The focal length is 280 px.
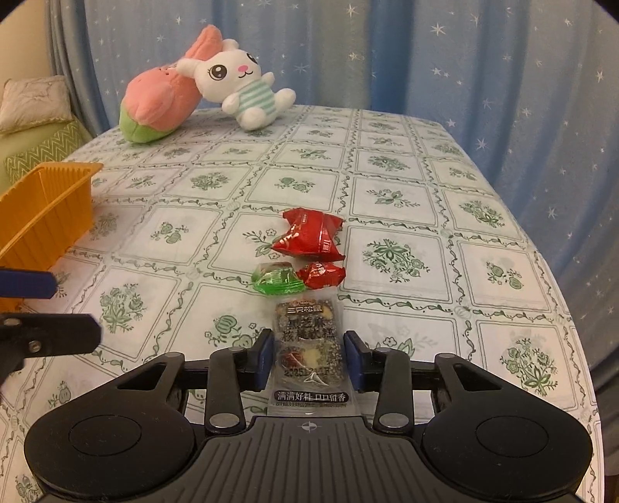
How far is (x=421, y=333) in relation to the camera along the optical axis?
0.575 ft

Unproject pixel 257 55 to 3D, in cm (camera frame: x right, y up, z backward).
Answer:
(-13.1, 54.9, -59.0)

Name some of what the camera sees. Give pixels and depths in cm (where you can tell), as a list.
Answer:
- clear sesame-cake packet (308, 348)
- red sweets (310, 240): 20.2 cm

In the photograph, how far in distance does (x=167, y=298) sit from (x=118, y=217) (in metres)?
0.155

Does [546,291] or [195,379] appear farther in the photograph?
[546,291]

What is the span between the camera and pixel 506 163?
21.44 inches

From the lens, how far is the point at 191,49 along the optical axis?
36.6cm

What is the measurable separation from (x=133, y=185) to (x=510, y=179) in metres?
0.770

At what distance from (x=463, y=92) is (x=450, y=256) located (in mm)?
503

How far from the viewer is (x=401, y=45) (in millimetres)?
480

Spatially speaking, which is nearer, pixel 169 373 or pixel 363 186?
pixel 169 373

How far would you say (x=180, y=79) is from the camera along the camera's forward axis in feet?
1.229

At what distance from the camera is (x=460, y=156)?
1.227 ft

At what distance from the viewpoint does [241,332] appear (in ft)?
0.578

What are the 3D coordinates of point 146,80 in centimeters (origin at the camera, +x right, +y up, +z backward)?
(-27.4, 31.6, -35.5)

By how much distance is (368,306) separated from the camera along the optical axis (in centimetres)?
19.1

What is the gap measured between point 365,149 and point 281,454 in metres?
0.393

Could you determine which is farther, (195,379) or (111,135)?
(111,135)
